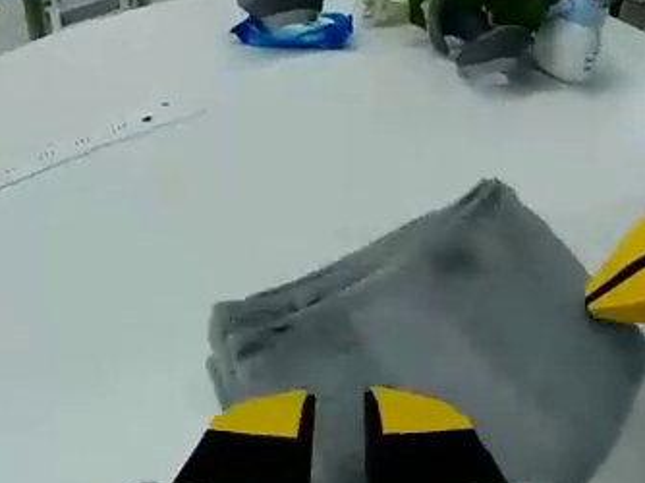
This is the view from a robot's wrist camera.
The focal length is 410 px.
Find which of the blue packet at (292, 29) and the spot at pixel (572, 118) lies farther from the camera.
The blue packet at (292, 29).
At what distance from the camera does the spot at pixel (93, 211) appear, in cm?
29.2 cm.
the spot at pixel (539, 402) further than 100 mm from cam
Yes.
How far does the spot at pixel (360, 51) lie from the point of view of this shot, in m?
0.537 m.
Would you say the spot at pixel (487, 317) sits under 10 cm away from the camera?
No.
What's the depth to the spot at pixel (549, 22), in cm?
46.4 cm.
